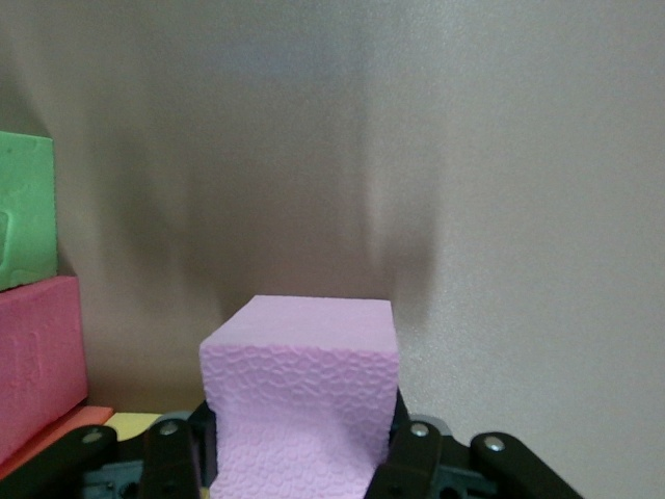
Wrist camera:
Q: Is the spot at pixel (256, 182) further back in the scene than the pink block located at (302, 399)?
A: Yes.
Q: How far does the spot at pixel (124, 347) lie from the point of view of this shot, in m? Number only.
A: 0.185
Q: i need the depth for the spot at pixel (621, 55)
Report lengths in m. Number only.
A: 0.152
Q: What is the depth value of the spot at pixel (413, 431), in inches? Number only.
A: 4.5
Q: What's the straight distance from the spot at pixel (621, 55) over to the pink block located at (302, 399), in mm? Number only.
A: 170
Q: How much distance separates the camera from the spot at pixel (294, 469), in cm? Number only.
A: 12.1
